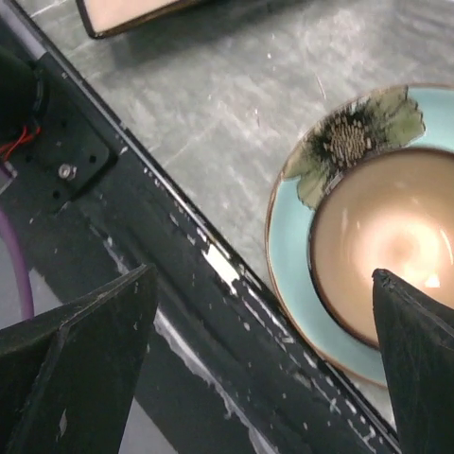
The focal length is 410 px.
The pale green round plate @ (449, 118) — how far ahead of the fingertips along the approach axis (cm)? 14.7 cm from the fingertips.
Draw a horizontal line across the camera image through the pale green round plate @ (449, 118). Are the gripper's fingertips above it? No.
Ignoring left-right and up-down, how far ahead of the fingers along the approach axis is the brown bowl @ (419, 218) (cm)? 9.1 cm ahead.
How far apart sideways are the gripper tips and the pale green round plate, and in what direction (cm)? Roughly 11.9 cm to the right for the pale green round plate.
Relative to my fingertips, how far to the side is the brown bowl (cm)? Close to 9.6 cm to the right.
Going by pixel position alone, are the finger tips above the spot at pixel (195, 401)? Yes.
